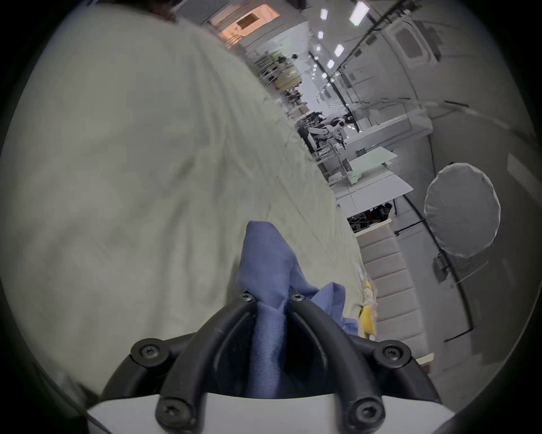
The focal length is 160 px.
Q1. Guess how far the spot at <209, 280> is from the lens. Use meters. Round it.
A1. 0.12

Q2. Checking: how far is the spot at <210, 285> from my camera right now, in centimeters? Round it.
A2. 12

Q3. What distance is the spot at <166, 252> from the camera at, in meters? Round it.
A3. 0.10

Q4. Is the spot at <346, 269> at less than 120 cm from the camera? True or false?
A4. True

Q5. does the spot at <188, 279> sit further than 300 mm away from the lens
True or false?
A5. False

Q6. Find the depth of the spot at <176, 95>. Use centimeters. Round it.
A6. 15

